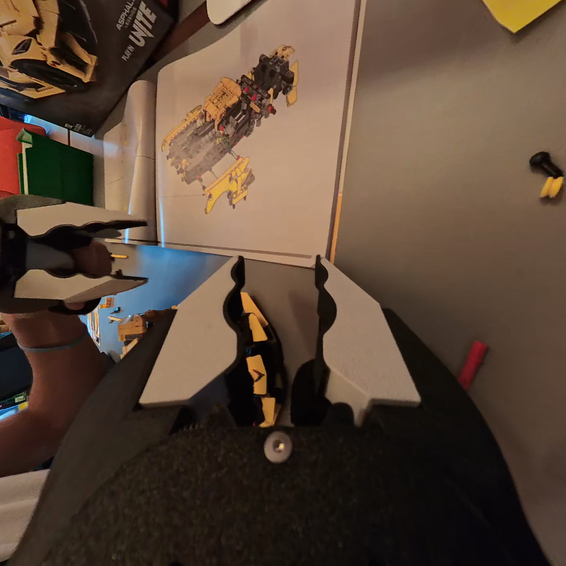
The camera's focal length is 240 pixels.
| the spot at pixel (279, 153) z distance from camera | 17.9 centimetres |
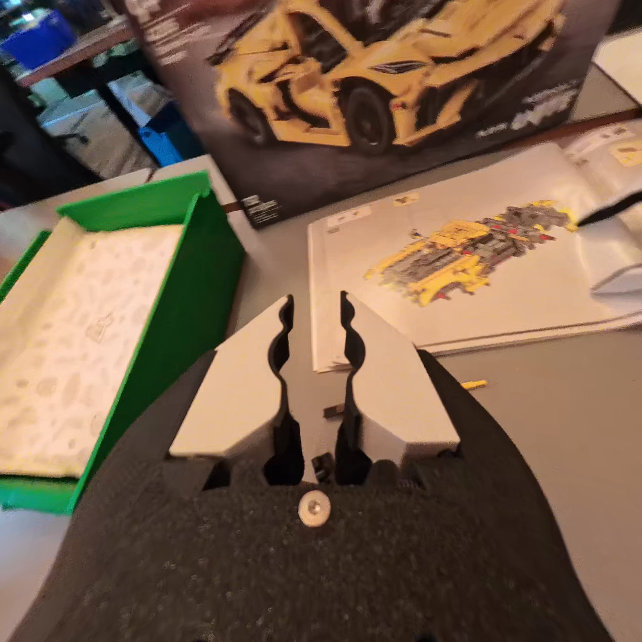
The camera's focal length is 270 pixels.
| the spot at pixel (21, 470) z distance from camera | 23.5 centimetres |
